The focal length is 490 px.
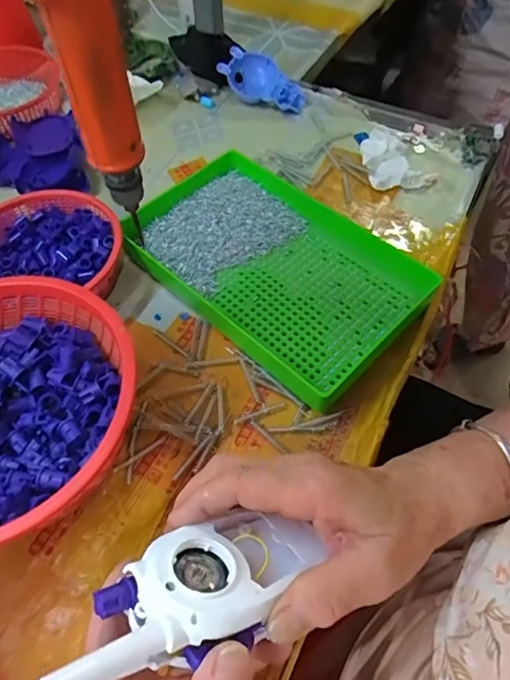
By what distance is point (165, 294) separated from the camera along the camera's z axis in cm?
43.6

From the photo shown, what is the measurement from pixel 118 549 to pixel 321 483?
0.159 m

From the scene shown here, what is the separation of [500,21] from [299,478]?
1408 millimetres

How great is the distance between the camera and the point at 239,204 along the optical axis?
0.468 metres

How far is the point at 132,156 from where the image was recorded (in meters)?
0.292

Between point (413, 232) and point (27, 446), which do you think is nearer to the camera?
point (27, 446)

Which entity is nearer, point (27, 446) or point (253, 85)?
point (27, 446)

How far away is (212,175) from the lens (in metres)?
0.487

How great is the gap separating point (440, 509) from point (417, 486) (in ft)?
0.054

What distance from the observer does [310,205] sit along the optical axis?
0.454m

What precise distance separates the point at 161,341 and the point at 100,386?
8.1 centimetres

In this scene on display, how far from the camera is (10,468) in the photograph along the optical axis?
1.078 feet

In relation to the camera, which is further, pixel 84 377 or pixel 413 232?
pixel 413 232

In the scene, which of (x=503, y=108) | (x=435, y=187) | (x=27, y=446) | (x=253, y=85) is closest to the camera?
(x=27, y=446)

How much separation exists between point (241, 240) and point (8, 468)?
260 millimetres

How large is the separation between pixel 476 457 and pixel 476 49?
1.345 meters

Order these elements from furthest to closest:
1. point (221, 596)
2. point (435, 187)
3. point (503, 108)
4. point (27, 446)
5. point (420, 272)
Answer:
1. point (503, 108)
2. point (435, 187)
3. point (420, 272)
4. point (27, 446)
5. point (221, 596)

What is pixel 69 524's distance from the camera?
13.11 inches

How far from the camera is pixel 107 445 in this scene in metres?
0.285

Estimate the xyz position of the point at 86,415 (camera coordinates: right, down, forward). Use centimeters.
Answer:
(-11.4, 5.1, 33.6)

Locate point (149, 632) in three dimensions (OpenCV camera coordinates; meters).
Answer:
(-0.044, 0.122, 0.207)

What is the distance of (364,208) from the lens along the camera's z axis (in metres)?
0.495

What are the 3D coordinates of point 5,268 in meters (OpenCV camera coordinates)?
(-0.214, -0.061, 0.424)
